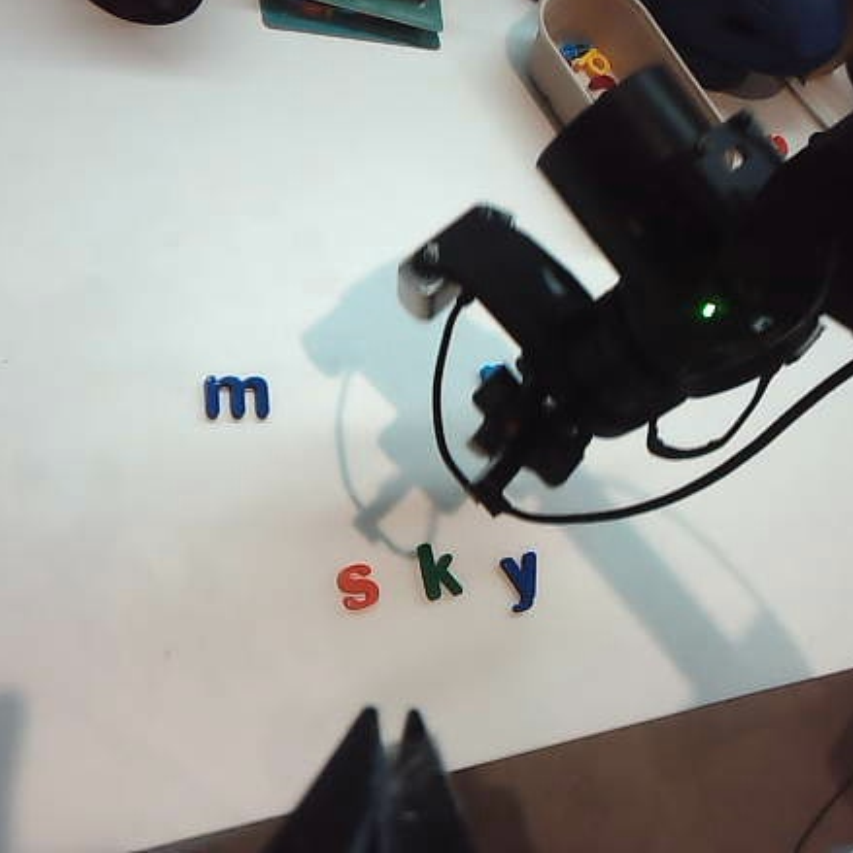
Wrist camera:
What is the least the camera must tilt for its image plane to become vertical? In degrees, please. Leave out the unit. 61
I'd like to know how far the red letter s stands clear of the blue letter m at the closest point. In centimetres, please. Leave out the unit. 9.4
